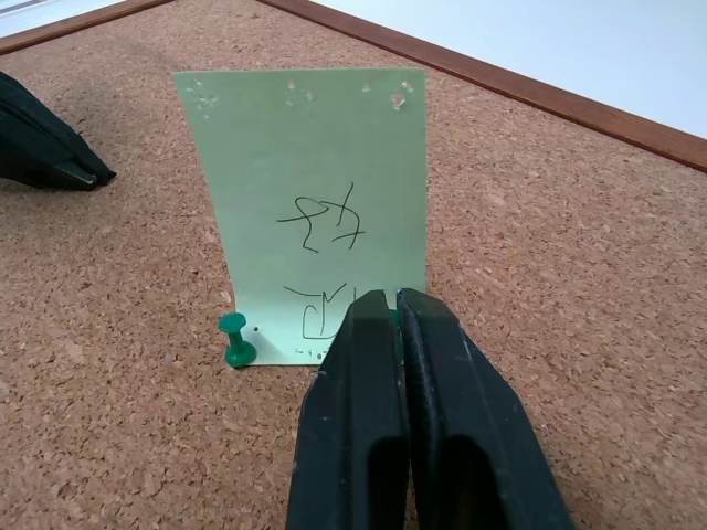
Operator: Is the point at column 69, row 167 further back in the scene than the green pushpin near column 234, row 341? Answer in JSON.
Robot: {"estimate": true}
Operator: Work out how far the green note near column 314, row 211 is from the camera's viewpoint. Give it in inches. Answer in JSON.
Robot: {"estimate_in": 4.1}
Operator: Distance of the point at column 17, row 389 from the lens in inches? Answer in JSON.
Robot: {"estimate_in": 4.2}
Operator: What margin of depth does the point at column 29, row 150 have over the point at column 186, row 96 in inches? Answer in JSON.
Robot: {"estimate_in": 2.3}
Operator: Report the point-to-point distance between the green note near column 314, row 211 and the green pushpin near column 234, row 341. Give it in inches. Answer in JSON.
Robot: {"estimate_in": 1.5}
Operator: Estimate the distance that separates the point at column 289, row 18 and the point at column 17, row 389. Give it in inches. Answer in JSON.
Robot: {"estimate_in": 9.3}
